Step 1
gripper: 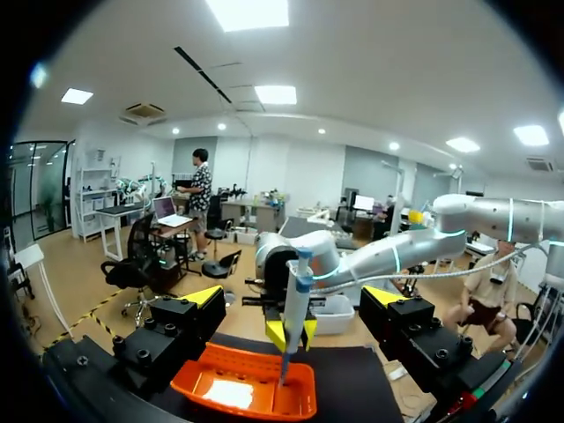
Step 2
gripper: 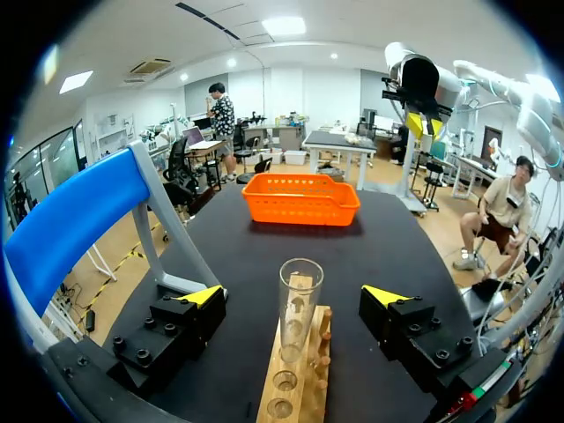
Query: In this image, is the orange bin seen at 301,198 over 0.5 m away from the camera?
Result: no
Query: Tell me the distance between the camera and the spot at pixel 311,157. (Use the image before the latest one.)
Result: 4.78 m
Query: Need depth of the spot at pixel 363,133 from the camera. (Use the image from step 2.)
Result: 3.79 m
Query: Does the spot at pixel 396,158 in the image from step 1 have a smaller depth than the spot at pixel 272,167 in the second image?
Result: no
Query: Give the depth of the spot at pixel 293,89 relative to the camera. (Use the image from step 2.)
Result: 3.90 m
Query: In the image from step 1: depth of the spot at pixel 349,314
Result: 1.34 m
